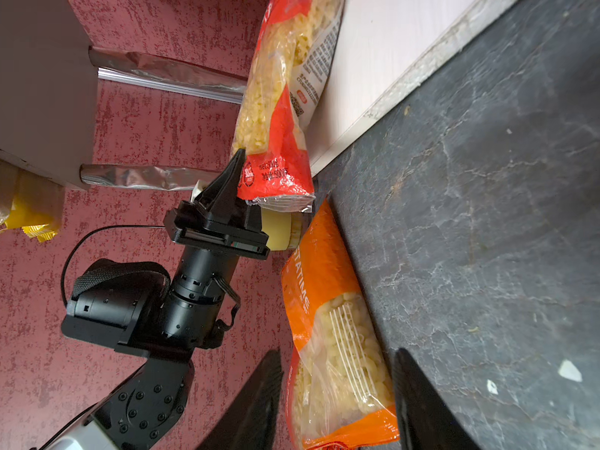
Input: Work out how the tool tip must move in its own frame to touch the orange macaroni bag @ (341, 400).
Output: 1.1 cm right; 18.2 cm down; 8.9 cm forward.
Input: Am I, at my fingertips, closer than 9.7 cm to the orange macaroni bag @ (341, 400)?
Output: No.
